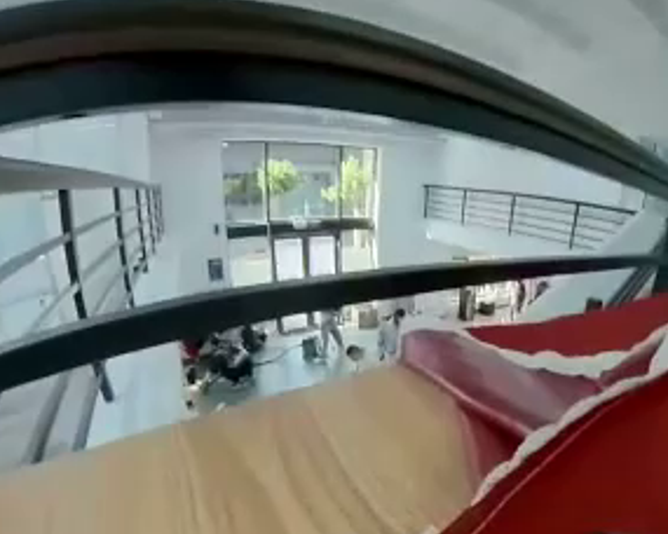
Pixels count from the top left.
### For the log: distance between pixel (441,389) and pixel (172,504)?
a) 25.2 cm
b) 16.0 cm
b

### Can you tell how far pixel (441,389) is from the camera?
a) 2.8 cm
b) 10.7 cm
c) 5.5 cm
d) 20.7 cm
d

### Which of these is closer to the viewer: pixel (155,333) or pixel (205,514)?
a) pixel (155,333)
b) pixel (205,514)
b

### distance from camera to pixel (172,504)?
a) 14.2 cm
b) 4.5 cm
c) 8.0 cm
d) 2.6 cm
a

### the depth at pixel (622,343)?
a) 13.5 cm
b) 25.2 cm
b

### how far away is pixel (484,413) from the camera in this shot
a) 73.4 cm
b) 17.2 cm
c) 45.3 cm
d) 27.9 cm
b

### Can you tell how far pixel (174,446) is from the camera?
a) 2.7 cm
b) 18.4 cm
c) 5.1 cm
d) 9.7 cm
b

